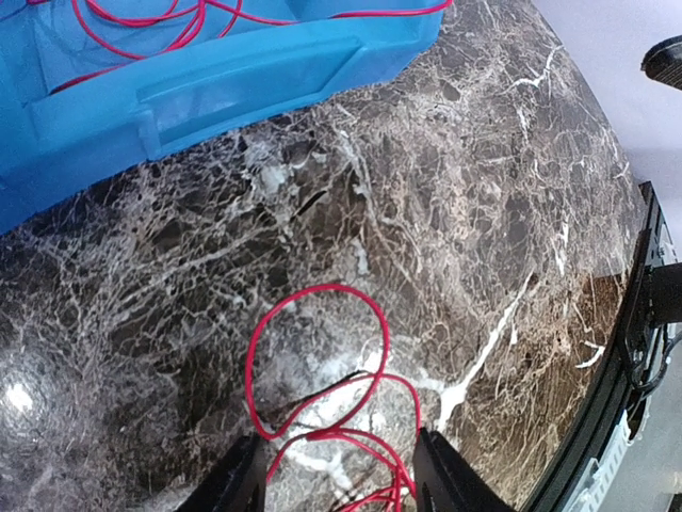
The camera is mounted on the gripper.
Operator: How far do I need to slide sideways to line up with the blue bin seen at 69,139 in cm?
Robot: Left by 6.3 cm.
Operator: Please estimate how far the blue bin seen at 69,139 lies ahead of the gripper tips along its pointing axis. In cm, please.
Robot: 0.9 cm.
